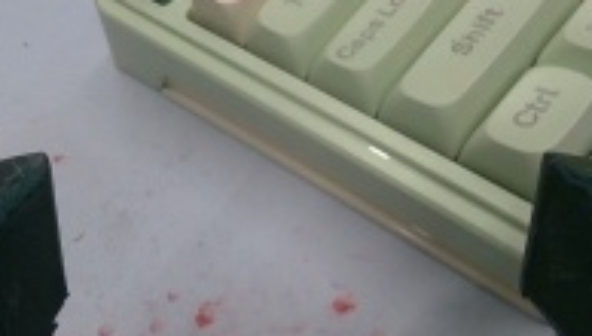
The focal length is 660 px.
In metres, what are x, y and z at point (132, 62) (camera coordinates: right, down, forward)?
(-0.046, -0.029, 0.189)

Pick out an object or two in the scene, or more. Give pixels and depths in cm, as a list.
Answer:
- keyboard (437, 41): 13.1 cm

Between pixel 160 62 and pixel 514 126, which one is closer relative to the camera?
pixel 514 126

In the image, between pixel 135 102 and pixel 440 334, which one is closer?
pixel 440 334

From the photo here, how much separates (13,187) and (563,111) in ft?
0.290

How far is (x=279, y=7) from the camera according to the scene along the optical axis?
0.146 m

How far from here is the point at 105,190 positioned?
0.588 feet

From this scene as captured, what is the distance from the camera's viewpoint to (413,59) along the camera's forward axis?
0.135 metres

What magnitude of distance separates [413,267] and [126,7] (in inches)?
3.84

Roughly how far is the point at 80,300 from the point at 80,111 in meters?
0.065

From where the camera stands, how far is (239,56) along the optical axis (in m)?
0.151

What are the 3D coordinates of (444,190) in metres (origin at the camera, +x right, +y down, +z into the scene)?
(0.027, 0.004, 0.122)

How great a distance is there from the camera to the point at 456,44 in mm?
129

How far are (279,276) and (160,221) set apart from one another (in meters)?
0.038

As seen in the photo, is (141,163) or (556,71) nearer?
(556,71)

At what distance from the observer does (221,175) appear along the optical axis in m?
0.169

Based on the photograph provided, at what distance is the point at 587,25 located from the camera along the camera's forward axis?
0.123m

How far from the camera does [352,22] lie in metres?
0.141
